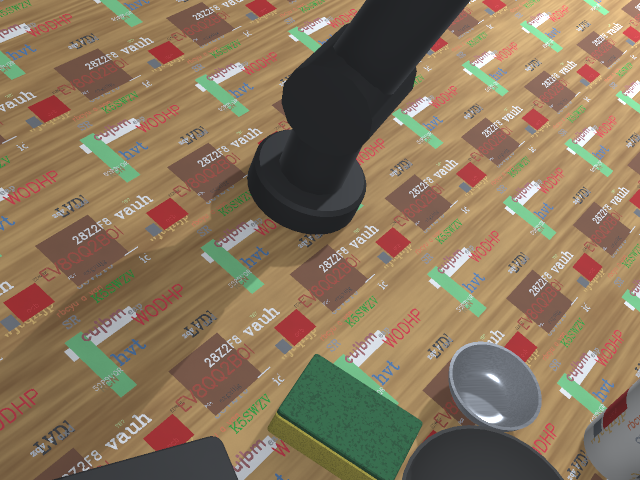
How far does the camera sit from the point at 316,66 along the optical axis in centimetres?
78.3

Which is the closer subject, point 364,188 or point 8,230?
point 8,230

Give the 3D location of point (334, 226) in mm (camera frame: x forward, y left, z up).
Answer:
(907, -14, 13)

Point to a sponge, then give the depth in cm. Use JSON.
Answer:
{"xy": [344, 424], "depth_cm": 74.5}

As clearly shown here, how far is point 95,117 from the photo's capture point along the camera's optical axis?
36.08 inches

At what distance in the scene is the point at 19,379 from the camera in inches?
28.29

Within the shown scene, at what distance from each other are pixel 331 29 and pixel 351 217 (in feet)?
1.028

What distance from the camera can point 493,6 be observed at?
128.6cm

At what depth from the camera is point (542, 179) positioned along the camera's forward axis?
3.545 feet

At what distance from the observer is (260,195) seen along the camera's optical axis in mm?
897

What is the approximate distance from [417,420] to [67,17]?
56.4 centimetres

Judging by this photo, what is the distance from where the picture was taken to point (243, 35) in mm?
1071

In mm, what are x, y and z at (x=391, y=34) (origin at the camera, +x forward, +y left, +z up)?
(747, -57, 164)

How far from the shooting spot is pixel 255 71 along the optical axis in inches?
40.85

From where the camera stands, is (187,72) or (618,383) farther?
(187,72)

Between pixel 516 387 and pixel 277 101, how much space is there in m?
0.397

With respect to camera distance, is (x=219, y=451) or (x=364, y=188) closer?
(x=219, y=451)

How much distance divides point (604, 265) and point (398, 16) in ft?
1.408
